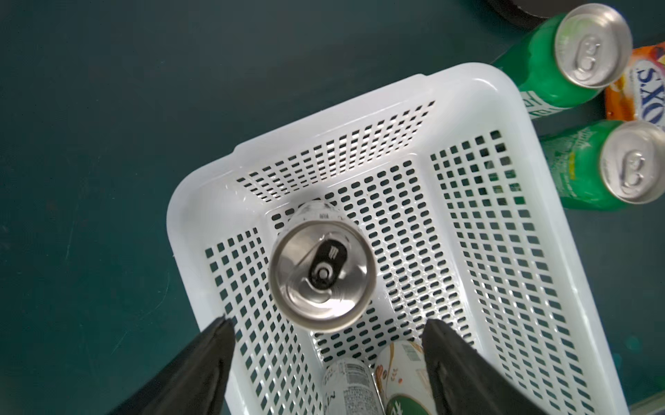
First claim: the silver-white printed can at (349, 391) is closer to the camera than the silver can at (322, 273). Second claim: the silver can at (322, 273) is closer to the camera than the silver-white printed can at (349, 391). Which should be accepted, the second claim or the first claim?
A: the first claim
B: the second claim
B
If a fog effect that thickens with distance were added to this image, which of the silver-white printed can at (349, 391) or the silver can at (322, 273) would look more washed out?
A: the silver can
B: the silver-white printed can
B
In a horizontally flipped copy of this image, which side of the green can at (571, 56) would the silver can at (322, 273) be on, left or right?
A: right
B: left
A
Should someone who says the green can at (571, 56) appears right of the gripper in the wrist camera view be corrected?
A: yes
B: no
B
